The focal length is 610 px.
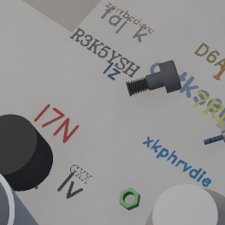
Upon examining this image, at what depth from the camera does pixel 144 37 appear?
48.5 centimetres

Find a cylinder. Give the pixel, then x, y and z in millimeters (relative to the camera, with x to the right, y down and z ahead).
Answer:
[14,151], at (-66, 27, 425)

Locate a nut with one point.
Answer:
[128,192]

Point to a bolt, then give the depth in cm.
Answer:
(158, 79), 44.7 cm

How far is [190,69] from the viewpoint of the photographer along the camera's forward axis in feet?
1.523

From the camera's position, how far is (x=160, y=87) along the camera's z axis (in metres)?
0.463

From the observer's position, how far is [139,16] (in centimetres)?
49.4

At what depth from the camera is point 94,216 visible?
432 millimetres

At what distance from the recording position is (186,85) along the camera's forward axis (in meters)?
0.459
